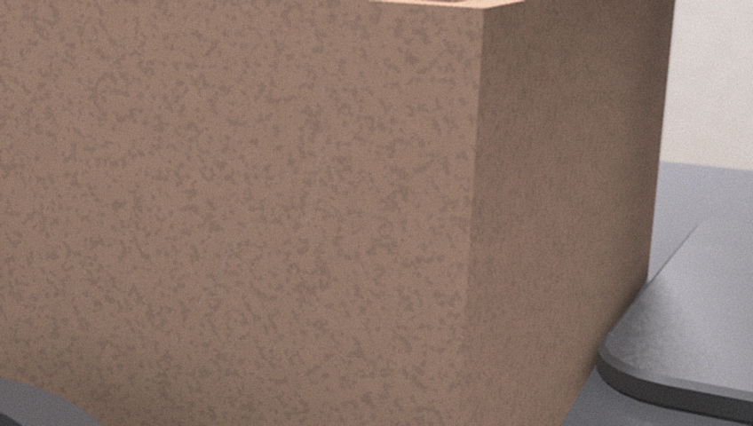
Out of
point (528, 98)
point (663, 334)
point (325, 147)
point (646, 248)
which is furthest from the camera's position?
point (646, 248)

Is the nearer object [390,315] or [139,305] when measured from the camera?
[390,315]

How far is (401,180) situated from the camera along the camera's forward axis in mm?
222

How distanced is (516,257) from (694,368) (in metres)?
0.119

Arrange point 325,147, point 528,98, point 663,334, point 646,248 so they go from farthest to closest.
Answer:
point 646,248, point 663,334, point 528,98, point 325,147

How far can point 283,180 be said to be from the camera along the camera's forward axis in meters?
0.231

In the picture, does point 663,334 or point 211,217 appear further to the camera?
point 663,334

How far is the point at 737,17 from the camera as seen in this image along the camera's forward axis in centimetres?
349.0

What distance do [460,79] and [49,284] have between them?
0.103 meters

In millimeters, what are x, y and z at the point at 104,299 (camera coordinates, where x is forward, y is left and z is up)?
(252, 57, -18)

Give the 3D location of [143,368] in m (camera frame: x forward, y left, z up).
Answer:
(0.252, 0.049, -0.033)

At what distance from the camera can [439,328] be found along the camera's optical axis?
22.6cm

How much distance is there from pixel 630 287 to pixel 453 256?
0.223m

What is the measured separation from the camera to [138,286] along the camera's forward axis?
24.8 cm

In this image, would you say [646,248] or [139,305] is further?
[646,248]

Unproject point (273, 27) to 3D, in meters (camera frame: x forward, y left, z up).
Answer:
(0.225, 0.019, 0.035)

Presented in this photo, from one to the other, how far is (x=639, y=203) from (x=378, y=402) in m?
0.218

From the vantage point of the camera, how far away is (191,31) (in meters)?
0.231

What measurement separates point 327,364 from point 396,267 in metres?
0.026

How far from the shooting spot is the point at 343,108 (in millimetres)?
223

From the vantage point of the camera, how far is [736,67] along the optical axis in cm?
352.2

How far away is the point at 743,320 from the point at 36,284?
0.239 metres

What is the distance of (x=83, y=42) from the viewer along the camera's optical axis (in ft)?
0.790
